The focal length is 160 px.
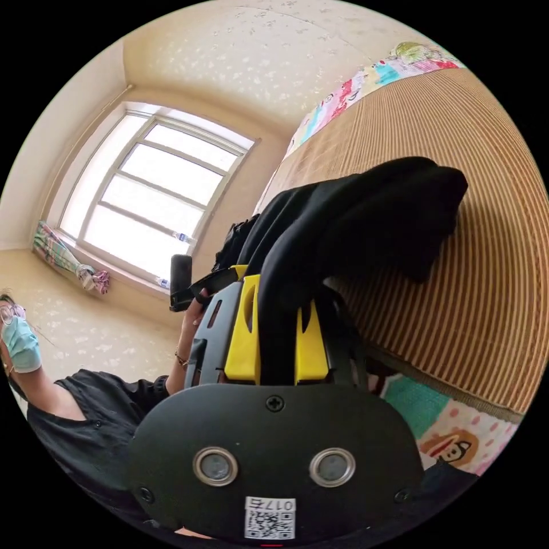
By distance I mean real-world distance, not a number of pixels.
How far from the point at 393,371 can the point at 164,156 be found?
212.3 cm

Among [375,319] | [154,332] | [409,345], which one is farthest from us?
[154,332]

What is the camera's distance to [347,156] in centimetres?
29.4

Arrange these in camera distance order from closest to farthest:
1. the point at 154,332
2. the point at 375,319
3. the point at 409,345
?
the point at 409,345
the point at 375,319
the point at 154,332

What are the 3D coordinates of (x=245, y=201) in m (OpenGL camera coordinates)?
(-0.271, 0.729, -1.349)

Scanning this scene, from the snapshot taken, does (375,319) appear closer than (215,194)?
Yes

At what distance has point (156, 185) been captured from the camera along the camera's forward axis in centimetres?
115.4

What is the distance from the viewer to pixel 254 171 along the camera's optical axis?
132.3 centimetres

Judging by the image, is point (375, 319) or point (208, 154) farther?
point (208, 154)

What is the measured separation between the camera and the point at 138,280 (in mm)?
1156

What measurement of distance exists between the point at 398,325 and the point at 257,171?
5.446 ft

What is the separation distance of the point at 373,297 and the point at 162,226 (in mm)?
1711

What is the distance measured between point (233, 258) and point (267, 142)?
4.938 feet

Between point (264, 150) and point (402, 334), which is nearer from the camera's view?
point (402, 334)

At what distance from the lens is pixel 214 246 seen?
1.344 metres

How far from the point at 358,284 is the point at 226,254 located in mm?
552

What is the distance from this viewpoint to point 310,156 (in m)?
0.512

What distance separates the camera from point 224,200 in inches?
51.38

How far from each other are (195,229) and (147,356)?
3.780ft

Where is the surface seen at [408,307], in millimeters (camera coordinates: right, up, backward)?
(122, -24, -115)

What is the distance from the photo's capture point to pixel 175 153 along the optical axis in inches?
45.30

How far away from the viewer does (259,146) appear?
128.8 cm

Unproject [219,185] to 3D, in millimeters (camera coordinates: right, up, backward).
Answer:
(-557, 954, -1380)
